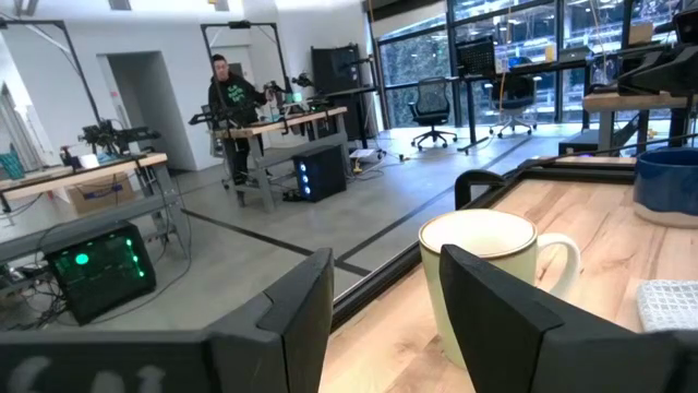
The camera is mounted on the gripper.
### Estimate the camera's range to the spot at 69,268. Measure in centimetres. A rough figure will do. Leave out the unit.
196

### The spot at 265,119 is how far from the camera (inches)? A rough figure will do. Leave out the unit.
133

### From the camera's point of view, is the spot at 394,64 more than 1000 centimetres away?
No.

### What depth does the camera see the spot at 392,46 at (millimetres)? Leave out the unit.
5213

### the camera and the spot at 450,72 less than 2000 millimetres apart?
No.

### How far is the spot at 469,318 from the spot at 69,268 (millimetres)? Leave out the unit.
2498

